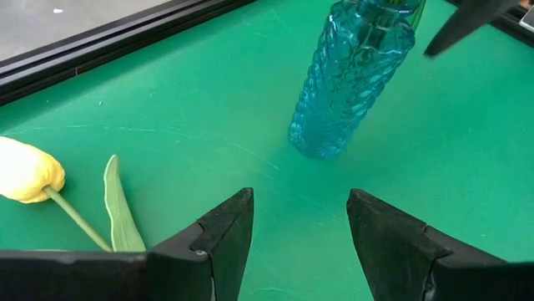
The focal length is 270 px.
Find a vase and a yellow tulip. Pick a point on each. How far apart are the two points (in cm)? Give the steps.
Vase: pixel (350, 76), depth: about 16.2 cm
Yellow tulip: pixel (25, 170), depth: about 15.9 cm
Gap across the image: about 20.2 cm
Depth gap = 16.2 - 15.9 = 0.3 cm
Distance = sqrt(gap across the image^2 + depth gap^2) = sqrt(20.2^2 + 0.3^2) = 20.2 cm
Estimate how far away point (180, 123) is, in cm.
23.2
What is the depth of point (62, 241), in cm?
17.1
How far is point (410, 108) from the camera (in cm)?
29.1
